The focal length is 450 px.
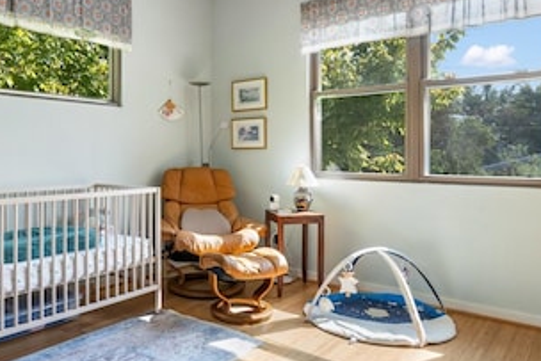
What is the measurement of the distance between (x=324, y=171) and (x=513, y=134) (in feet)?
4.51

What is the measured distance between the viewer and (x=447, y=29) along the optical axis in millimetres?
3210

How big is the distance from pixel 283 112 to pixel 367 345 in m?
2.06

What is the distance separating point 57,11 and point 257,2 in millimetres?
1844

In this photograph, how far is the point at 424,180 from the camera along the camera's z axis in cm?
345

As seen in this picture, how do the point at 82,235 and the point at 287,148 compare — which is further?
the point at 287,148

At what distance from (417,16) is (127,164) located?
2.53m

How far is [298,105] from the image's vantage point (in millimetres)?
3950

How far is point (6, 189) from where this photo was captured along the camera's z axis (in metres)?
2.84

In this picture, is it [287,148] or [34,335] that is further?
[287,148]

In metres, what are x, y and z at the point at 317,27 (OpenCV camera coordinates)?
(0.37, -1.27, 3.73)

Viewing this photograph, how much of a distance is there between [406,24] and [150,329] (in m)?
2.75

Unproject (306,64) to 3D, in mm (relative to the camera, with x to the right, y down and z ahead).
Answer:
(292, -1007, 3897)

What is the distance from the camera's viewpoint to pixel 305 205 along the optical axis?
3.74 meters

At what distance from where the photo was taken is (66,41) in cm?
326

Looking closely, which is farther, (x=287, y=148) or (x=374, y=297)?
(x=287, y=148)

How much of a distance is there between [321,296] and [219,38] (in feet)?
8.74

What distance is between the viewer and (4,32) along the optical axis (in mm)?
2864

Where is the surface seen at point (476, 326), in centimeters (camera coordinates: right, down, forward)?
(127, 91, 309)

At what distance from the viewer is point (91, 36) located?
328 cm

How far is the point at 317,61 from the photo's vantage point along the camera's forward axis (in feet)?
12.9

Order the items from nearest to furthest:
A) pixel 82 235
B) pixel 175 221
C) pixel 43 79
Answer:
1. pixel 82 235
2. pixel 43 79
3. pixel 175 221

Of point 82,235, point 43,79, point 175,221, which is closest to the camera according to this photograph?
point 82,235
